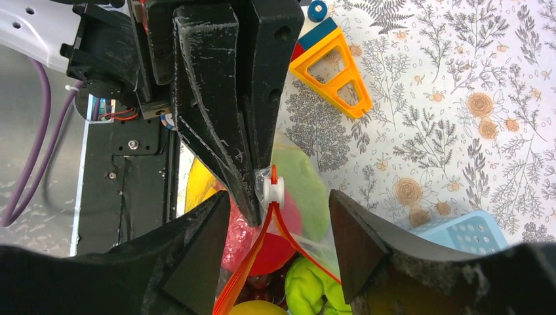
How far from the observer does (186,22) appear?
9.8cm

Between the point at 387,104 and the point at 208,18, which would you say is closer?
the point at 208,18

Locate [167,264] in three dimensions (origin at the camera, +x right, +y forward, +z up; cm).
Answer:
(-2.8, 7.0, -2.6)

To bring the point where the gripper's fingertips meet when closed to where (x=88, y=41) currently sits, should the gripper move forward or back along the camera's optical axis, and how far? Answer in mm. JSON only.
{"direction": "forward", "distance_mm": 143}

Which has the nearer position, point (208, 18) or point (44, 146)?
point (208, 18)

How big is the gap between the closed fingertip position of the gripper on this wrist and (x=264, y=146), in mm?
28

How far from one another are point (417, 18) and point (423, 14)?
0.015 meters

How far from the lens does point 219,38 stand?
4.17 inches

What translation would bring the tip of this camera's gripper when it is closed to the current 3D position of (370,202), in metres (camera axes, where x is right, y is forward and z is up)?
(0.130, 0.259, -0.042)

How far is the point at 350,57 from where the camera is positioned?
0.416m

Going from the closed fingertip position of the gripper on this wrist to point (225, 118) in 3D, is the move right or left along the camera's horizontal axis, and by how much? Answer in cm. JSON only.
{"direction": "left", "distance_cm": 2.5}

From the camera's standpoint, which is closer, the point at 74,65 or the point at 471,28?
the point at 74,65

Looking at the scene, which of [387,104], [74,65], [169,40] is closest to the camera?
[169,40]

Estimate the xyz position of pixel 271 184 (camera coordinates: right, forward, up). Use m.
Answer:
(-0.005, 0.145, -0.012)

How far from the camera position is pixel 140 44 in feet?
0.413

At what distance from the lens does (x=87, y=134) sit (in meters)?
0.425

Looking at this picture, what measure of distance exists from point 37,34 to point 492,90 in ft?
1.936

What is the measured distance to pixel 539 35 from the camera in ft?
1.501

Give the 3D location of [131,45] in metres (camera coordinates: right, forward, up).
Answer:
(-0.169, 0.318, 0.130)

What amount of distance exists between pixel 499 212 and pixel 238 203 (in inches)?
16.38

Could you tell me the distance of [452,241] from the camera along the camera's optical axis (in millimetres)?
384

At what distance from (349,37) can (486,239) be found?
34.5 centimetres

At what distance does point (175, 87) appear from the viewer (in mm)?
138

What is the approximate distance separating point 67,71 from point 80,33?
0.152ft

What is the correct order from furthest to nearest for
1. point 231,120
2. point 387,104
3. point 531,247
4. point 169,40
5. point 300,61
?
1. point 387,104
2. point 300,61
3. point 231,120
4. point 169,40
5. point 531,247

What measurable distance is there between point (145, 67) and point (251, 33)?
62mm

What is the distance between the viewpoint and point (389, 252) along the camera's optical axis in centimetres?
6.9
